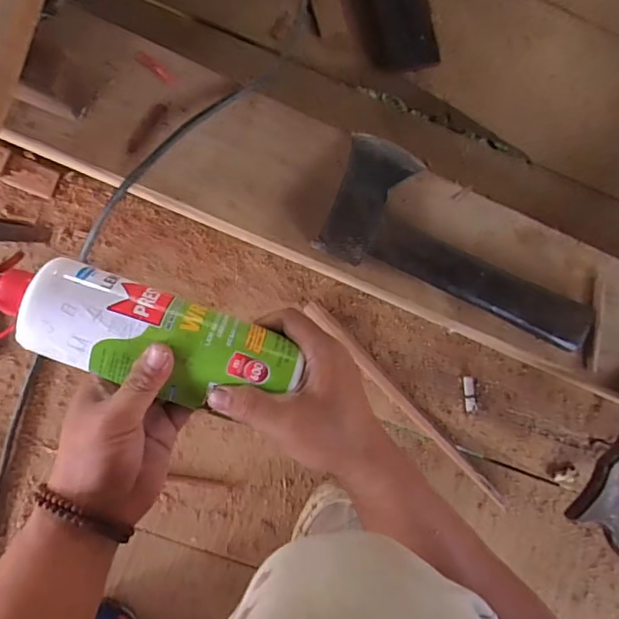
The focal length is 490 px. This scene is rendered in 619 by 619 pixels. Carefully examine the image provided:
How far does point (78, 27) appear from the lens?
42.2 centimetres

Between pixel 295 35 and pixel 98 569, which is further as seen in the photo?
pixel 295 35

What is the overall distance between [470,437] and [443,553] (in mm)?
241

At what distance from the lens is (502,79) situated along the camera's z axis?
612 mm

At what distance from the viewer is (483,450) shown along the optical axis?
0.551 meters

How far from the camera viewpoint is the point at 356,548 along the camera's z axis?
0.681ft

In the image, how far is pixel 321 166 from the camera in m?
0.446

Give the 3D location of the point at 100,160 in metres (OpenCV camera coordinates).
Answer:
(-0.184, -0.131, 0.428)

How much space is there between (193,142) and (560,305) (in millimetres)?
359

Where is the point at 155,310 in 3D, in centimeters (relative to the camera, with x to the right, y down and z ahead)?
(-9.9, 0.1, 31.3)

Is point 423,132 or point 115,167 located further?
point 423,132

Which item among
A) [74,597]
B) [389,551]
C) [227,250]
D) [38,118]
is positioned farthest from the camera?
[227,250]

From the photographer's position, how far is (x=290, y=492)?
0.519 meters

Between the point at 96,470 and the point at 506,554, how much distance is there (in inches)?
18.27

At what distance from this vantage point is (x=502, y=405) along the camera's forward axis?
55.1 cm

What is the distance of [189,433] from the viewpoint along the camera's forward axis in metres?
0.515

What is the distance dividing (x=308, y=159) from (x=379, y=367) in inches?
9.02

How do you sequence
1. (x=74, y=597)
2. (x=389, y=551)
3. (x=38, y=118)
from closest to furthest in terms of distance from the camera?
(x=389, y=551), (x=74, y=597), (x=38, y=118)

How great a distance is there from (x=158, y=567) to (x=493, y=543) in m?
0.362

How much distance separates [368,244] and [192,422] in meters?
0.265

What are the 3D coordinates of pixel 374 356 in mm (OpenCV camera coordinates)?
(71, 51, 530)

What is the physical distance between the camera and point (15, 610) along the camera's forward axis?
10.49 inches

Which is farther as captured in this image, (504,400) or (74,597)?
(504,400)
